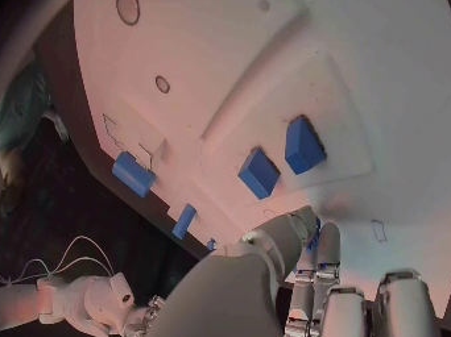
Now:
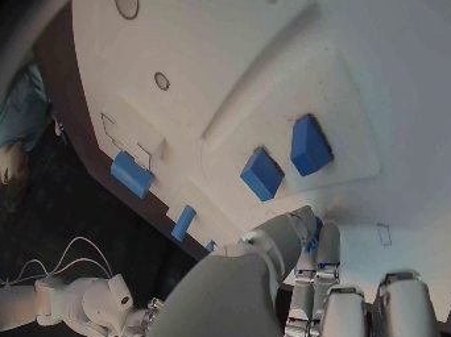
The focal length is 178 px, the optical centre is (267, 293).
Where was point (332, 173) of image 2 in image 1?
[325, 171]
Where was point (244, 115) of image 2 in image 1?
[241, 116]
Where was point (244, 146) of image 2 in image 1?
[242, 146]
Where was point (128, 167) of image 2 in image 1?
[130, 167]
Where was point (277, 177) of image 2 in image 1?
[273, 175]
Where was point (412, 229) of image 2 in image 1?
[405, 225]
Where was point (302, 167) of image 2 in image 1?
[296, 166]
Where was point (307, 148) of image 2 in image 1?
[300, 147]
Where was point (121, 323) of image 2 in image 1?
[123, 320]
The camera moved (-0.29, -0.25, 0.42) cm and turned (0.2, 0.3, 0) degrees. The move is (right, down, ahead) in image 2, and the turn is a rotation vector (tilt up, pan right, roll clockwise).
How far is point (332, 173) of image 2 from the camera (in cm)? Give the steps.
In image 1: (325, 171)
Lens distortion: too large to triangulate
Depth by eye ≈ 8.8 cm
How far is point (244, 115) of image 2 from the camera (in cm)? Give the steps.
In image 1: (241, 116)
Lens distortion: too large to triangulate
Depth by eye ≈ 8.5 cm
